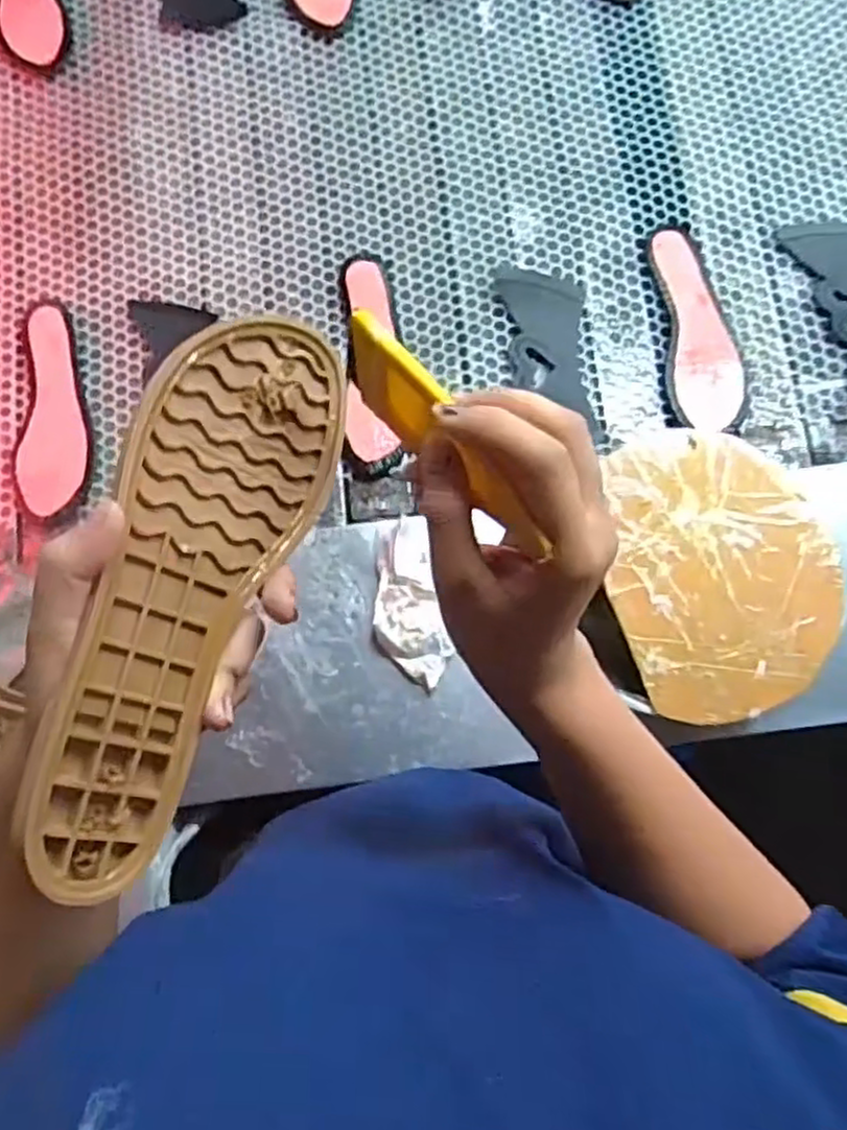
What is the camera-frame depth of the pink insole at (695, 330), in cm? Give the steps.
Opposite edges: (684, 232), (713, 431)
Actual span across the view ≈ 20.3 cm
Span in the image = √((713 - 684)² + (431 - 232)²) = 201 px
Focal length ≈ 760 px
Depth = focal length · actual span / span in the image = 760 · 20.3 / 201 = 76.8 cm
